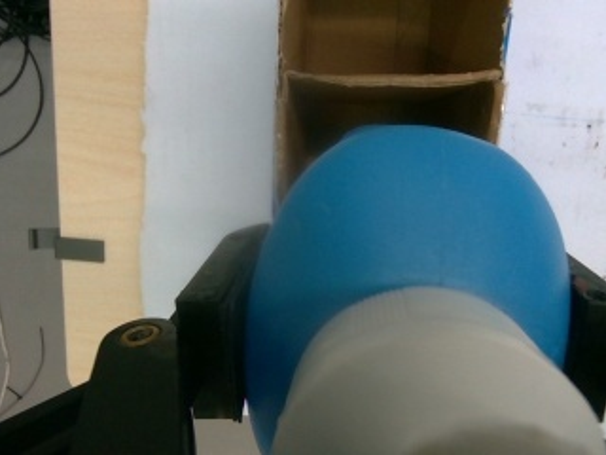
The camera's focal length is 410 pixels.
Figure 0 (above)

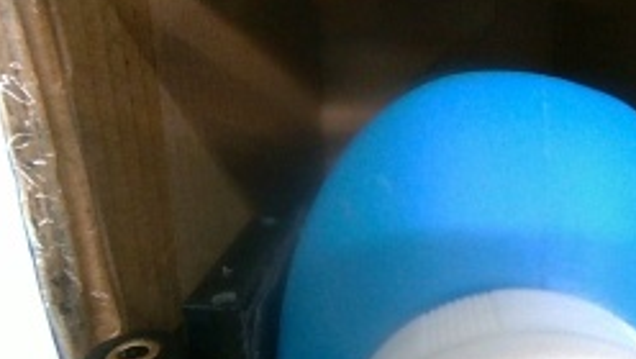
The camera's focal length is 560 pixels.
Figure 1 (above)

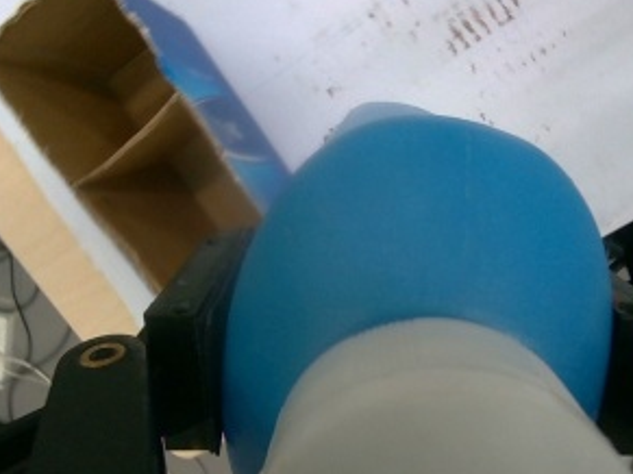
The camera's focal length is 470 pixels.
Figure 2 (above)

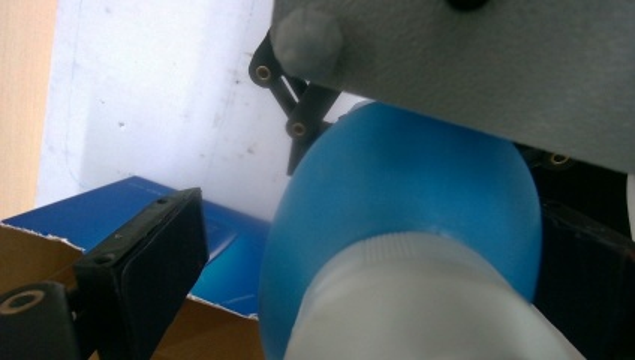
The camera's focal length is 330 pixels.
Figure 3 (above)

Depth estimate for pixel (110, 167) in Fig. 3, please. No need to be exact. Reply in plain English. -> That's 39 centimeters.
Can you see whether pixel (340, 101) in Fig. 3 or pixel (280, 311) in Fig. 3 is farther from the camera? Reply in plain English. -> Pixel (340, 101) in Fig. 3 is the farther one.
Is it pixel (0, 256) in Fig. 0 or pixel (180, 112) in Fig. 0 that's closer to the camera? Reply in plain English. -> Pixel (180, 112) in Fig. 0, I think.
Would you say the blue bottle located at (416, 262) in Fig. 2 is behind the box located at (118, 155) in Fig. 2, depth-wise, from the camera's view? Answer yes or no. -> No
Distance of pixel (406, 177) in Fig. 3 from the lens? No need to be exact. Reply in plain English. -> I'd estimate 7 centimeters.
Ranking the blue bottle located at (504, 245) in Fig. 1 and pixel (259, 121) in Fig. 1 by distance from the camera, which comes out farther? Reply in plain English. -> Pixel (259, 121) in Fig. 1 is deeper.
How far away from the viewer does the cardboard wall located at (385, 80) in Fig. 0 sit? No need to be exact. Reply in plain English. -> Looks like 18 centimeters.
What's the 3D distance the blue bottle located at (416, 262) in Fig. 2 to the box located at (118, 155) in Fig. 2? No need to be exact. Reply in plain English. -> I get 29 centimeters.
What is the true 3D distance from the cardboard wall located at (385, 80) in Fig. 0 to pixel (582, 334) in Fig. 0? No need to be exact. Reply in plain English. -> 14 centimeters or so.
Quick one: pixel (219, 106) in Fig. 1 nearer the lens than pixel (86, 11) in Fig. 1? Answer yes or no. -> No
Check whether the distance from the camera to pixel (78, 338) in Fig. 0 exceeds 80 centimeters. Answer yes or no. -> No
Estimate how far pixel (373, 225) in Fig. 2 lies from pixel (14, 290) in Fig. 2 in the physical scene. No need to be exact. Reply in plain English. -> I get 147 centimeters.
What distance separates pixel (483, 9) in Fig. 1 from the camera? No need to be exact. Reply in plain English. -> Somewhere near 20 centimeters.
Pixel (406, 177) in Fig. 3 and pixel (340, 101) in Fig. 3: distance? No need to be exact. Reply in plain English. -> approx 29 centimeters
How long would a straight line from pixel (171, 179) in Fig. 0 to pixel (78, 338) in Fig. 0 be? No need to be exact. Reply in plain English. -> Around 19 centimeters, point to point.
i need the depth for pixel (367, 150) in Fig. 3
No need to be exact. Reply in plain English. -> The camera is 8 centimeters from pixel (367, 150) in Fig. 3.
